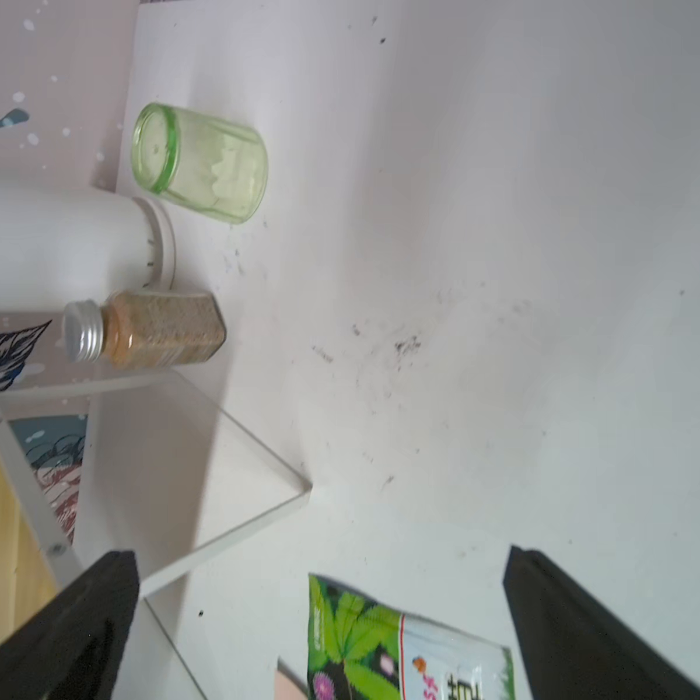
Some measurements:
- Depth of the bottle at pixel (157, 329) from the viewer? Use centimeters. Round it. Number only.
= 30
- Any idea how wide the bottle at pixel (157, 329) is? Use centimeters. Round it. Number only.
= 6
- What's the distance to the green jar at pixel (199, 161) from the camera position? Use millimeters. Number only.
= 274
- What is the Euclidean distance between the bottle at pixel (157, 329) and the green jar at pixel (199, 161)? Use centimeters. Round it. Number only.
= 12
